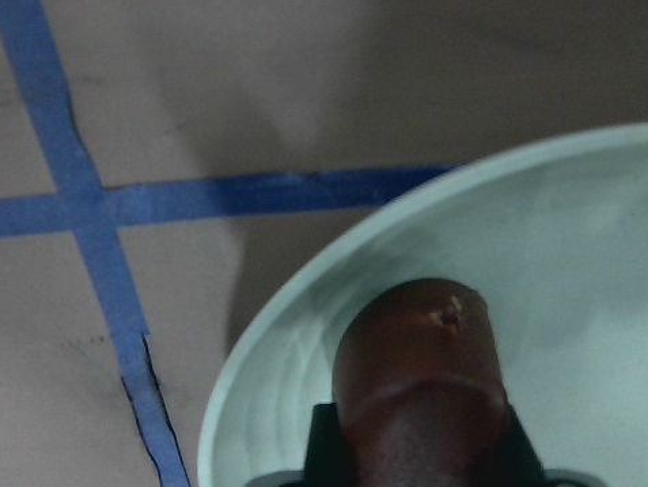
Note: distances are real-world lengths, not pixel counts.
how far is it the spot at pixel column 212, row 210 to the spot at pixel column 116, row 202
0.8 in
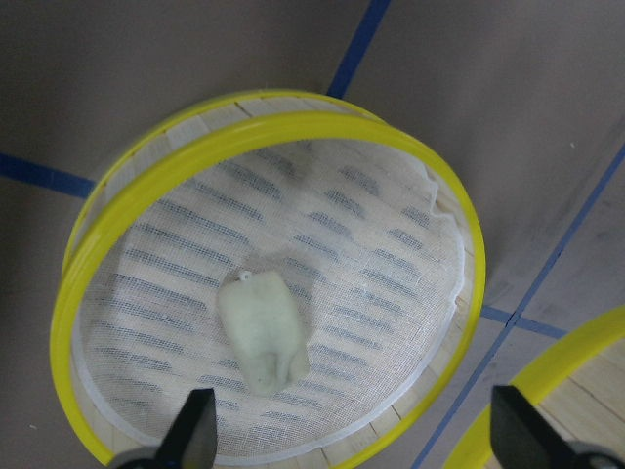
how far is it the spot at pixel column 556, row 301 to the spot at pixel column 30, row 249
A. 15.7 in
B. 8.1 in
A. 15.7 in
